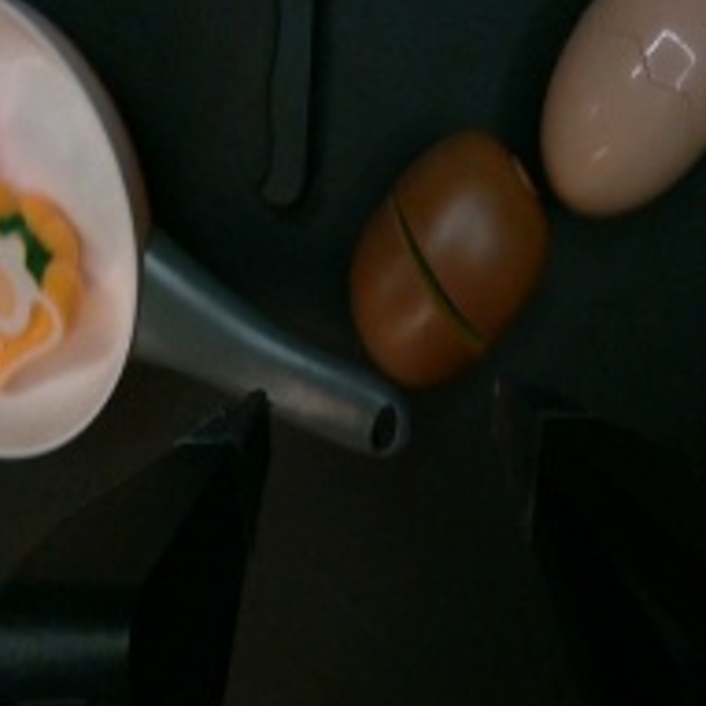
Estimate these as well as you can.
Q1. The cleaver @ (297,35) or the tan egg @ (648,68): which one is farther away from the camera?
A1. the cleaver

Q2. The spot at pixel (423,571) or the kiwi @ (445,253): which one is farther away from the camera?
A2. the spot at pixel (423,571)

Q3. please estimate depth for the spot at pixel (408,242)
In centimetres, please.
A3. 15.8 centimetres

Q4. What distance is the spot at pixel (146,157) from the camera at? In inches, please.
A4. 7.5 inches

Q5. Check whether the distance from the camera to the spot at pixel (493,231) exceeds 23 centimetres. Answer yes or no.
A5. no

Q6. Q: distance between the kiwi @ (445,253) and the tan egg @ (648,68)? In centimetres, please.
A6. 5.8 centimetres

